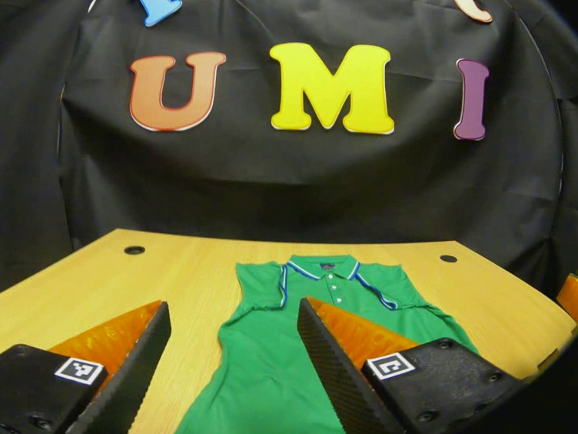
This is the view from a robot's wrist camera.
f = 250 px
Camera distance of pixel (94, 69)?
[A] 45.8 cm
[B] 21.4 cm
A
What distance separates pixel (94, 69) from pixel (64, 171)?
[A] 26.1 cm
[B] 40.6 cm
B
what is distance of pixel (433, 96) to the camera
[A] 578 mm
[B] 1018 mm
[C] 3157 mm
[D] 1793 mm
A
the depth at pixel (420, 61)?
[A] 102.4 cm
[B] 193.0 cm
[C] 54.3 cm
C
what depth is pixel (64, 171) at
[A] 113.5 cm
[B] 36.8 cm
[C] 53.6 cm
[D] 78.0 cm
C
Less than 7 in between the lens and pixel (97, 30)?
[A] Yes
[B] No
B
